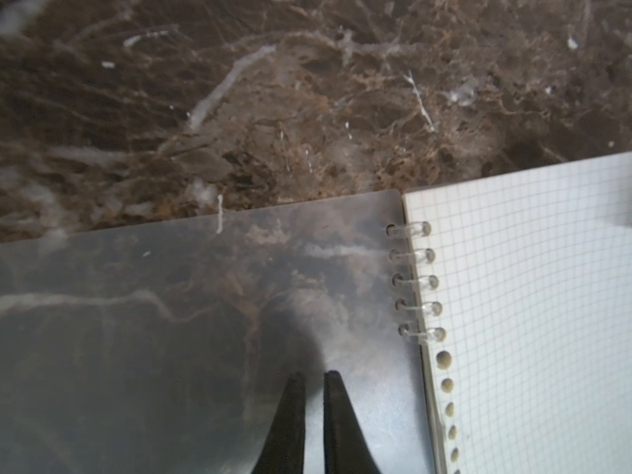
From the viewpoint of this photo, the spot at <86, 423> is 8.0 centimetres away.
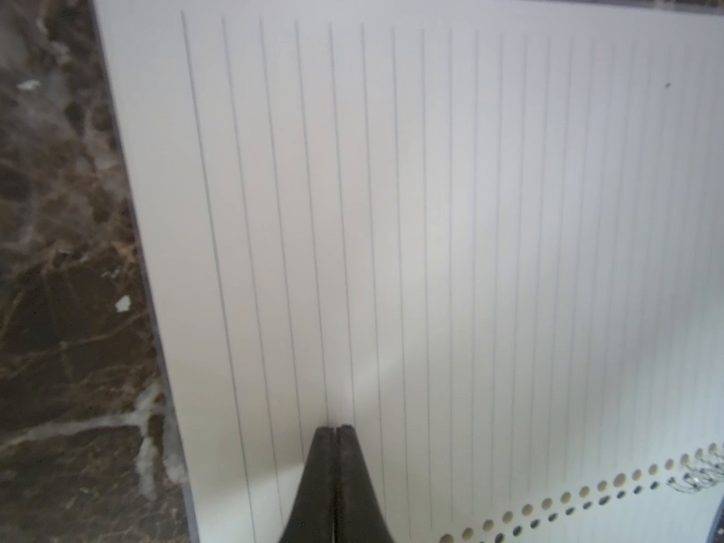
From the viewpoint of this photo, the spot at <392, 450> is 10.9 centimetres away.
